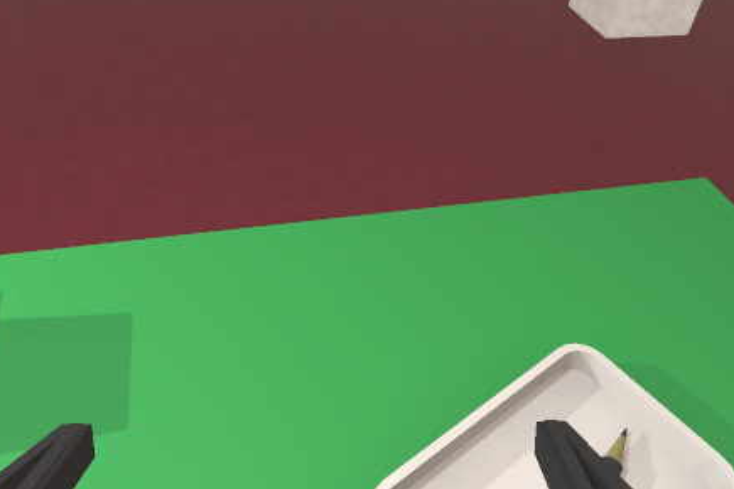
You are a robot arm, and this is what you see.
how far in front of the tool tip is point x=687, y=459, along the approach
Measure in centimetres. Approximately 15.8 centimetres.
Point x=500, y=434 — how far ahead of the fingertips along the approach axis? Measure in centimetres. Approximately 16.8 centimetres.
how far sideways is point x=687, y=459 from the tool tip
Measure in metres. Right: 0.168 metres.
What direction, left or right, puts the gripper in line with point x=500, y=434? Right.
